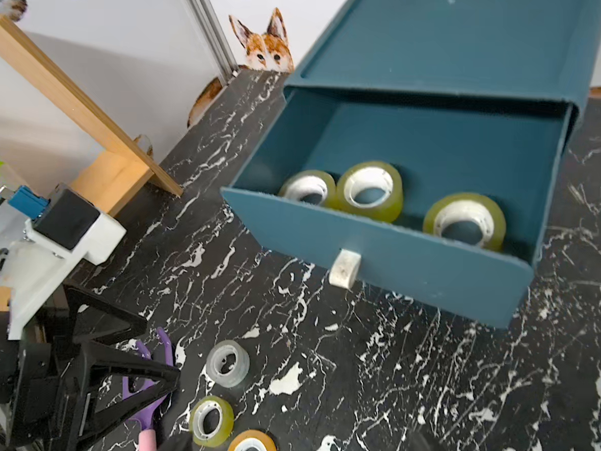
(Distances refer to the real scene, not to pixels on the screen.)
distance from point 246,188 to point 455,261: 15.2 centimetres
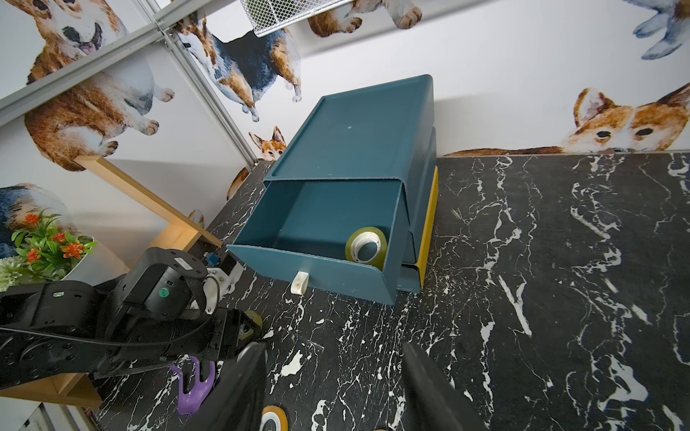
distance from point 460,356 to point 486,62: 45.3 centimetres
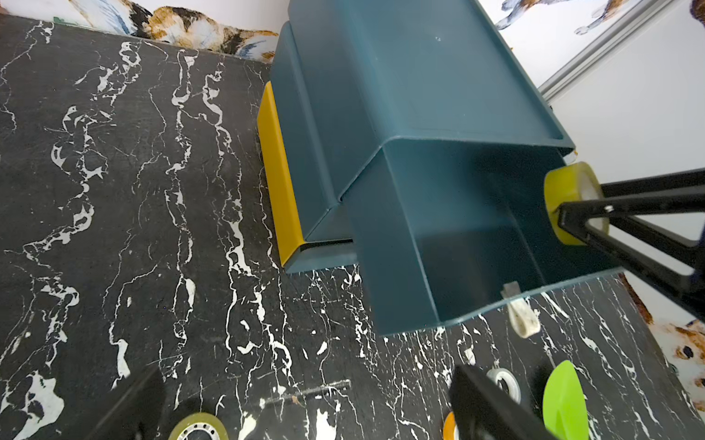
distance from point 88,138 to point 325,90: 27.4 centimetres
